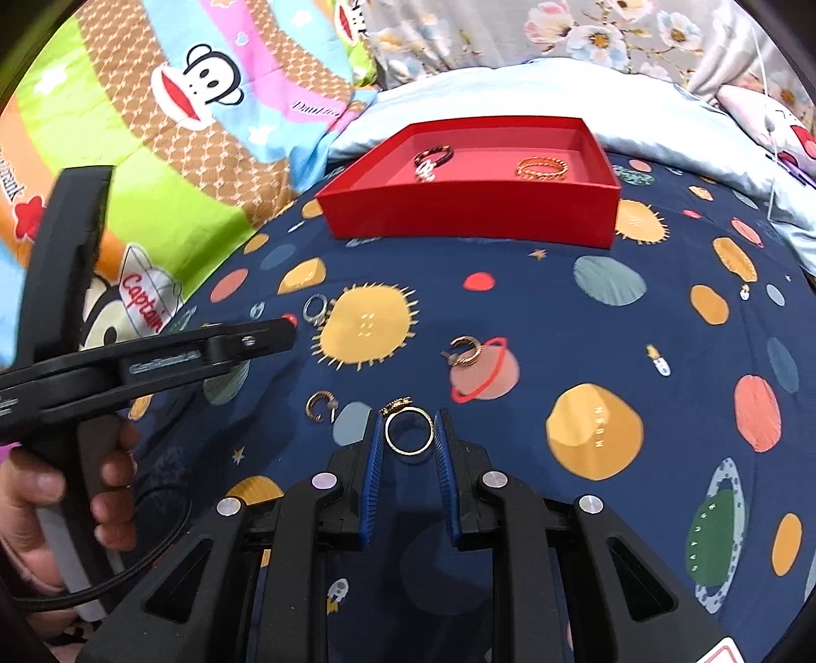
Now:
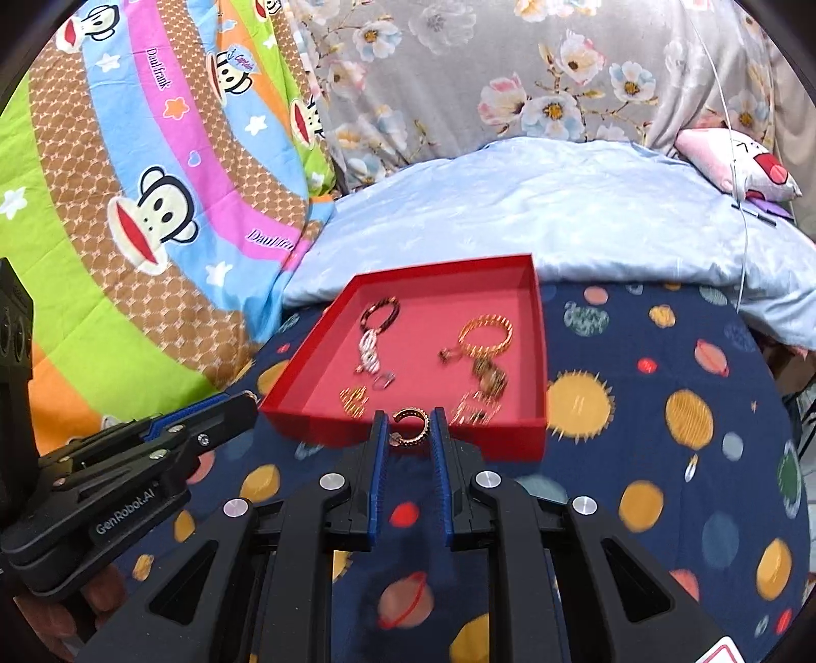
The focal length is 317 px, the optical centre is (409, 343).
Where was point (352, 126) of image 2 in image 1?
[395, 30]
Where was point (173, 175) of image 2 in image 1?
[220, 50]
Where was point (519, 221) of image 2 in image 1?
[568, 107]
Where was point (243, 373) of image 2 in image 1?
[283, 211]
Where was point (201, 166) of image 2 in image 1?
[248, 45]
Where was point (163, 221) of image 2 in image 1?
[209, 87]
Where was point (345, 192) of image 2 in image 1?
[384, 88]
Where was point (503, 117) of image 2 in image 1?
[548, 37]
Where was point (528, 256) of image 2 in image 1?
[580, 119]
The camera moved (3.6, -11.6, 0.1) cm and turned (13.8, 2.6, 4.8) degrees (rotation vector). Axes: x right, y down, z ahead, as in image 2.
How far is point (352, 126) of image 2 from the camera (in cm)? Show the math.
Match in image 1: (395, 30)
Lens distortion: too large to triangulate
Depth by eye ≈ 94.8 cm
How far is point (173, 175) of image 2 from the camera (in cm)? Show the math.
Match in image 1: (220, 50)
Lens distortion: too large to triangulate
Depth by eye ≈ 42.4 cm
